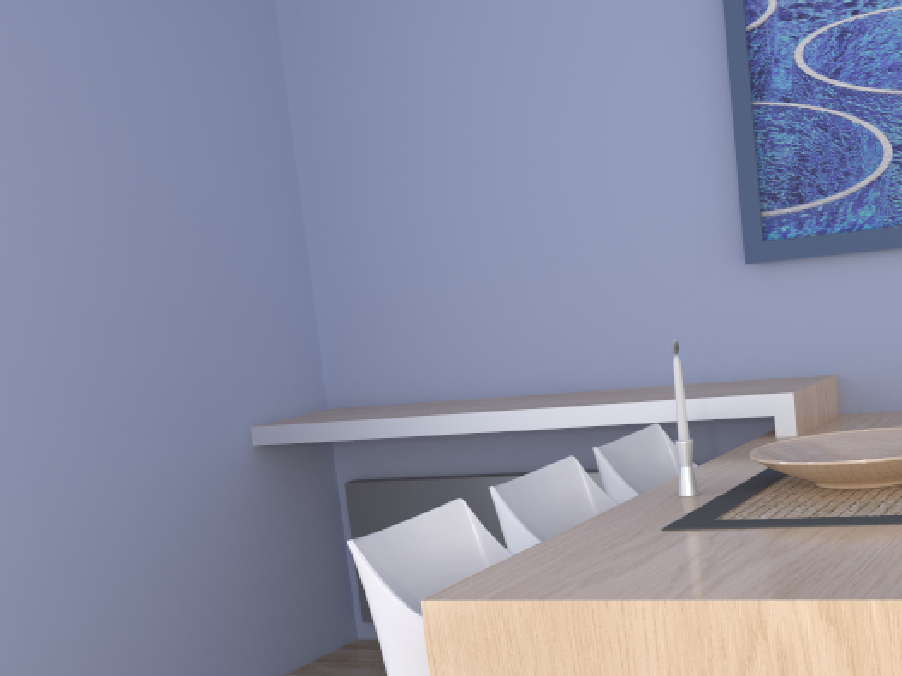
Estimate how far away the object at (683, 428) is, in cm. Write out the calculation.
Endpoints: (677, 341), (687, 497)
Real span ≈ 34.3 cm
Span in pixels = √((687 - 677)² + (497 - 341)²) = 156 px
Focal length ≈ 1520 px
Depth = focal length · real span / span in pixels = 1520 · 34.3 / 156 = 334.2 cm
